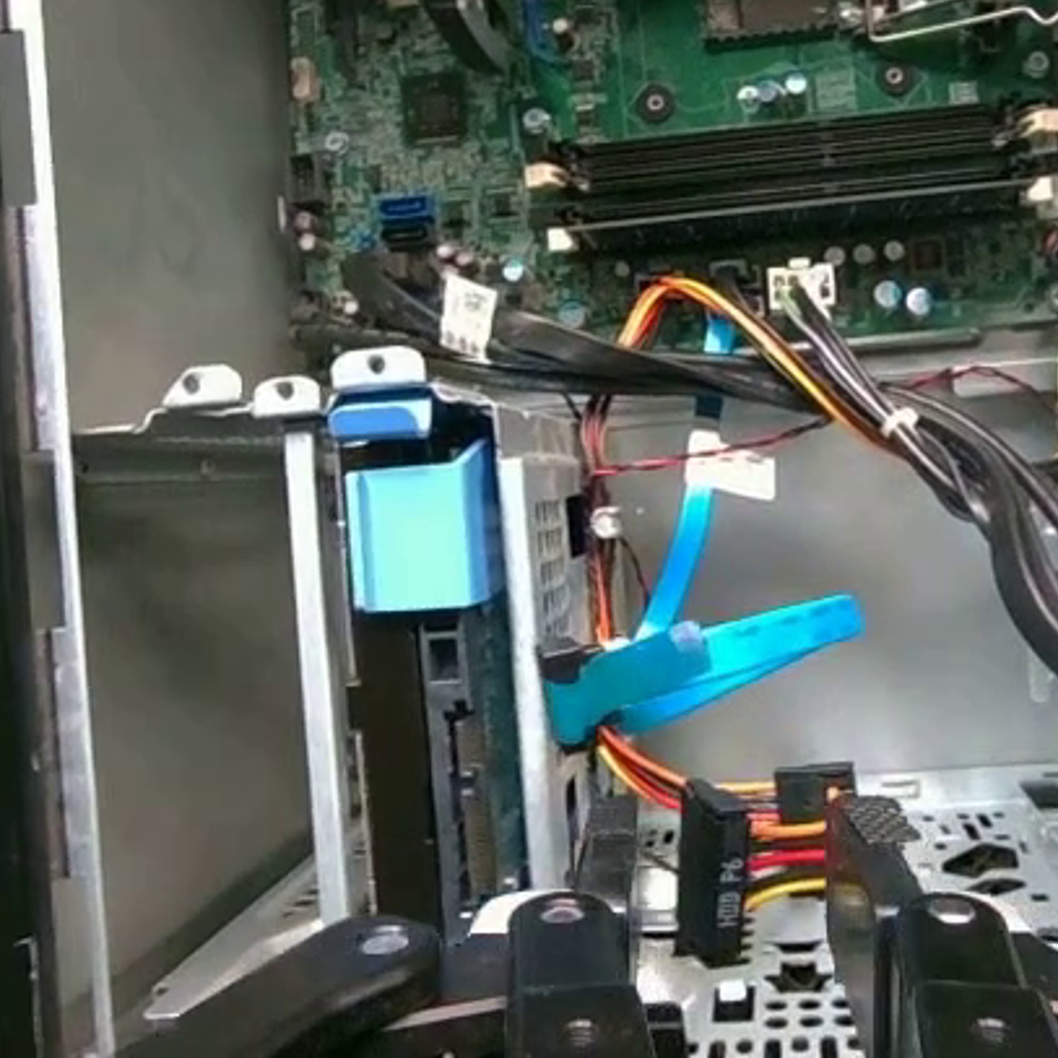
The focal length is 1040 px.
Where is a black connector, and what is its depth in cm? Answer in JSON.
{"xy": [710, 812], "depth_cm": 15.8}
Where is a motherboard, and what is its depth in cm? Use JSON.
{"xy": [593, 68], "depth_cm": 33.1}
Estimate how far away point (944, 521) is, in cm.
33.7
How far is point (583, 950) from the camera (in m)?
0.10
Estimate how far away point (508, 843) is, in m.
0.20
